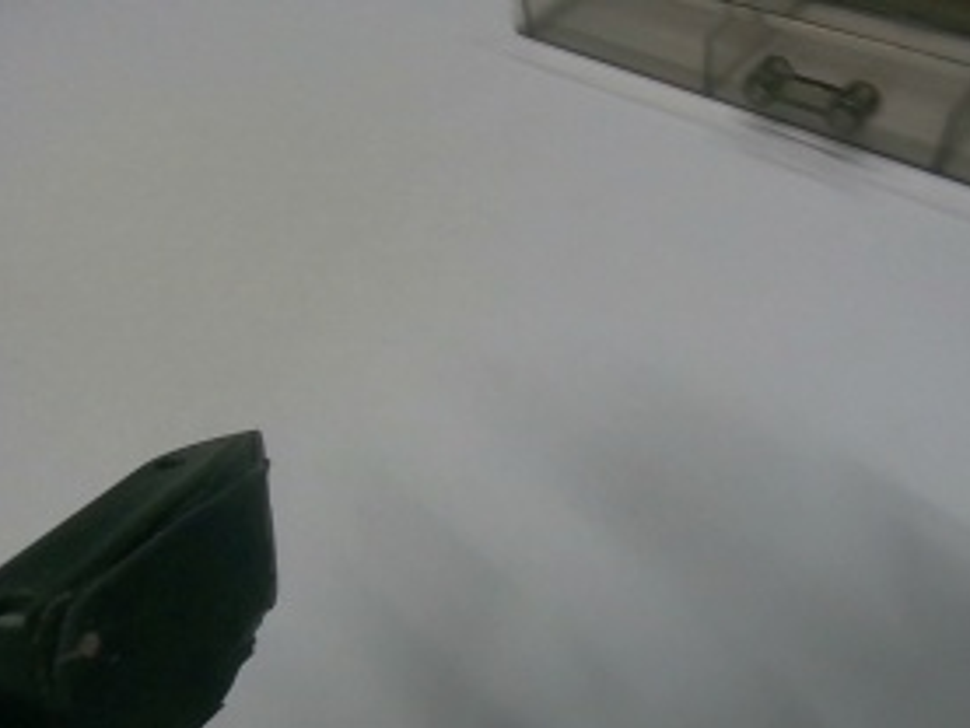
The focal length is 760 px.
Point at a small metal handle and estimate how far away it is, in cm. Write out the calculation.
Location: (779, 85)
Edge pixels: (750, 77), (871, 112)
Span in pixels = √((871 − 750)² + (112 − 77)²) = 126 px
Actual span ≈ 3.5 cm
Depth = focal length × actual span ÷ span in pixels = 760 × 3.5 ÷ 126 = 21.1 cm
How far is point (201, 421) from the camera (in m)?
0.176
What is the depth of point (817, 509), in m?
0.146
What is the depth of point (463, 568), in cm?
14.7
